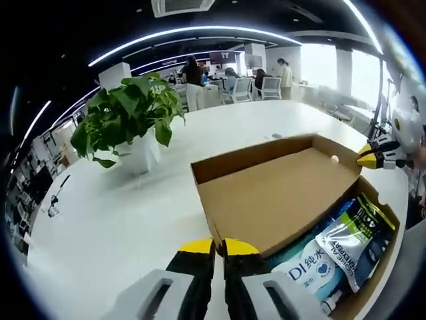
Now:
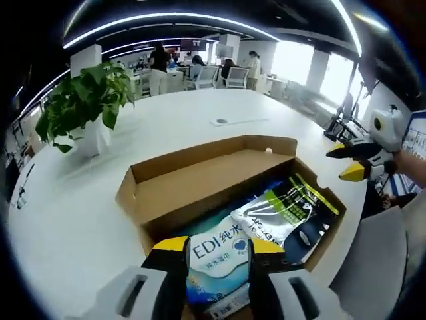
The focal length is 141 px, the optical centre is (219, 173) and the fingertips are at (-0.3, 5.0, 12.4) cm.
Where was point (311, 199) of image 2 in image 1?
[375, 216]
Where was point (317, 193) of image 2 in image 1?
[379, 210]
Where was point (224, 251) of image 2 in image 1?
[309, 276]
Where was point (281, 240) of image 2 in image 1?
[356, 259]
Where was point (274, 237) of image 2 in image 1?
[351, 257]
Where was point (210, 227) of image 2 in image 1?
[294, 253]
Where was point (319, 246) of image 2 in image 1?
[381, 261]
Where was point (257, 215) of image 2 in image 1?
[336, 238]
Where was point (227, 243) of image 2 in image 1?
[312, 268]
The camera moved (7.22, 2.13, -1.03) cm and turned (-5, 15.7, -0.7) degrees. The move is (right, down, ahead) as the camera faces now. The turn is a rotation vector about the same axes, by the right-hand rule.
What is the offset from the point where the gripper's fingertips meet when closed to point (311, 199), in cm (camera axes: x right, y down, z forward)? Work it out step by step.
In image 1: (375, 216)
Lens distortion: too large to triangulate
Estimated depth ≈ 20.5 cm
Right of the camera ≈ 16.2 cm
Down from the camera ≈ 4.4 cm
Offset = (right, down, depth) - fingertips = (16.2, 4.4, 20.5) - (-0.3, 5.0, 12.4) = (16.5, -0.6, 8.1) cm
Between the fingers? no
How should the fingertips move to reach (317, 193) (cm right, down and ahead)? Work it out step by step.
In image 1: (379, 210)
Lens distortion: too large to triangulate
Estimated depth ≈ 21.1 cm
Right of the camera ≈ 18.2 cm
Down from the camera ≈ 3.6 cm
Offset = (right, down, depth) - fingertips = (18.2, 3.6, 21.1) - (-0.3, 5.0, 12.4) = (18.5, -1.4, 8.7) cm
Between the fingers? no
